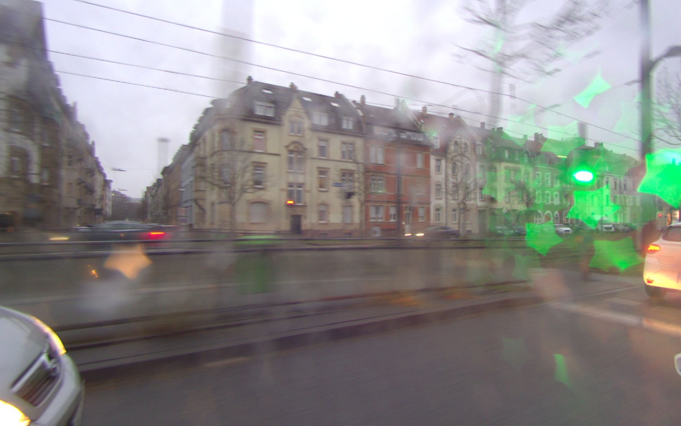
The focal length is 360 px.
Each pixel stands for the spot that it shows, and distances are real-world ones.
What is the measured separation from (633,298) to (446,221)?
46.1m

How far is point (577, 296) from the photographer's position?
6.68 metres

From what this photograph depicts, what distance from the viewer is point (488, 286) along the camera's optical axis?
7.19m

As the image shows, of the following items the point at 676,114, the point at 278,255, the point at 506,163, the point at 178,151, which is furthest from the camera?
the point at 178,151

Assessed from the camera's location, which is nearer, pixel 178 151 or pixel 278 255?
pixel 278 255

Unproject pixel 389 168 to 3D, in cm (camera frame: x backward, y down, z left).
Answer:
(-4655, -547, -630)

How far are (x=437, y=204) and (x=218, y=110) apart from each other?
48.4 meters

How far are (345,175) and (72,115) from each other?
173 ft

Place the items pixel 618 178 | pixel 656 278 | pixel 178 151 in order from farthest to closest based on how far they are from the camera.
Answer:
pixel 618 178, pixel 178 151, pixel 656 278

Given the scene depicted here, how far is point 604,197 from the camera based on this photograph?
250ft

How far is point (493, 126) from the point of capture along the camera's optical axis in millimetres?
7898

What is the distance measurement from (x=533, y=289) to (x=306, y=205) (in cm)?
3438

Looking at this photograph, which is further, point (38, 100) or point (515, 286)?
point (38, 100)

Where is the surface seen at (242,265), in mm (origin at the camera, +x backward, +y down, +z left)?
(-4681, 659, 1261)

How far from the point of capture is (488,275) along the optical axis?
24.2 feet

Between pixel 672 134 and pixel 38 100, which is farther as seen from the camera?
pixel 672 134

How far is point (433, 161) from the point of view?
50.7 meters

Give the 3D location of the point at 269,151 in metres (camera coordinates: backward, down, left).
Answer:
(-38.30, -6.22, 7.53)

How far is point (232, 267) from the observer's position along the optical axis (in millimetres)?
4603

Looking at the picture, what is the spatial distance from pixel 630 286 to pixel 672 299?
643 mm

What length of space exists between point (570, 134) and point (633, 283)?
4.19 metres

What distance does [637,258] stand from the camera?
644 centimetres

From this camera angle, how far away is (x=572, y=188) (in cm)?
921
